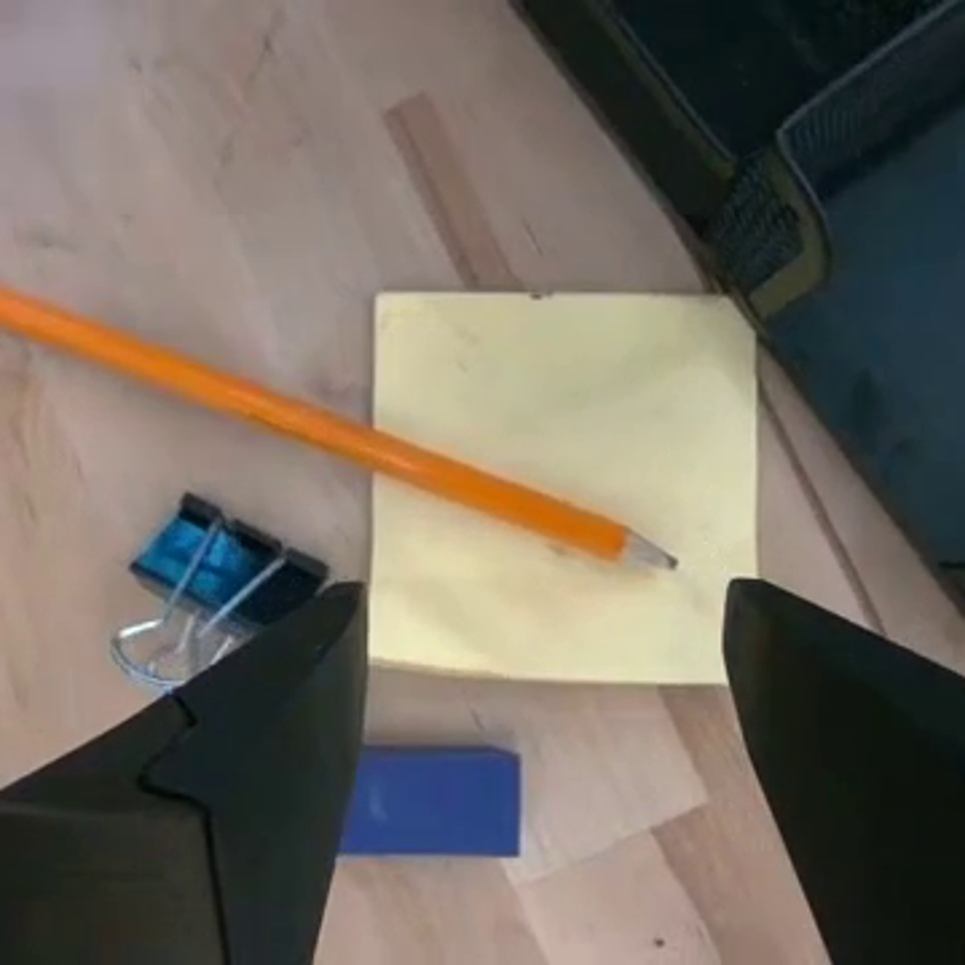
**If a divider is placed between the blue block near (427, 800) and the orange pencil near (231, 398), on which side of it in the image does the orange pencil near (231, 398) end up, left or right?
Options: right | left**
left

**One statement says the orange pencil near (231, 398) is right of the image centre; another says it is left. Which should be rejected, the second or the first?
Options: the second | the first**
the first

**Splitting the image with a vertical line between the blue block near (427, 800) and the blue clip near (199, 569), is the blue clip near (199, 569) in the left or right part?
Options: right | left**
left

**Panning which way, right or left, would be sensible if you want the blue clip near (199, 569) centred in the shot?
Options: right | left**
left

